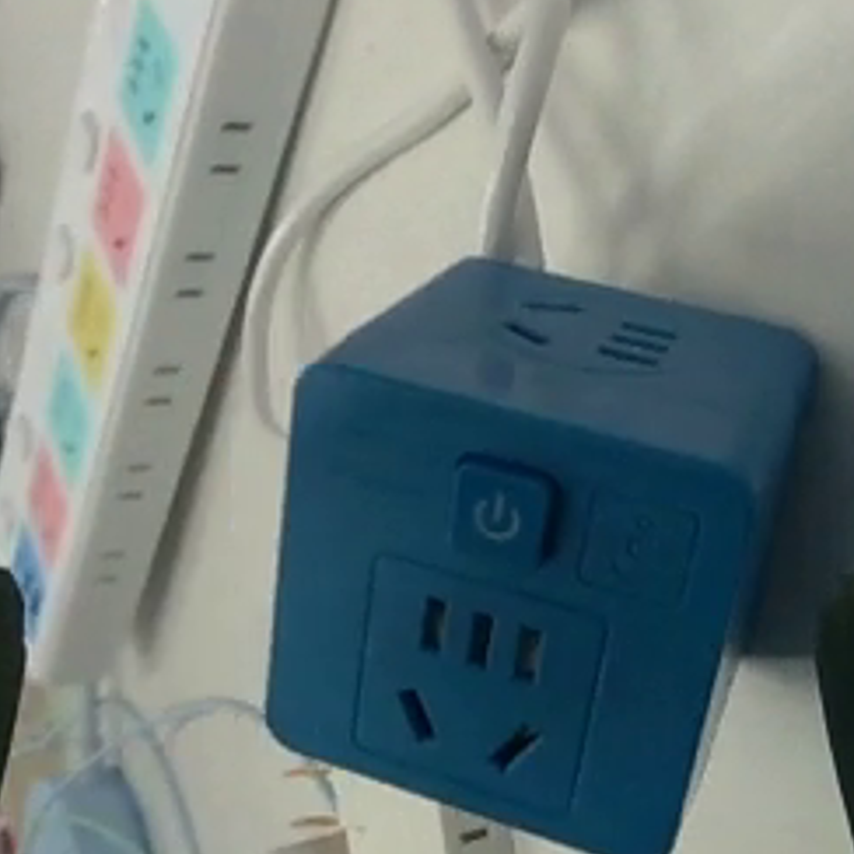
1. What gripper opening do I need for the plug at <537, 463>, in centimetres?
6 cm.
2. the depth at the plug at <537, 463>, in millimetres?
163 mm.
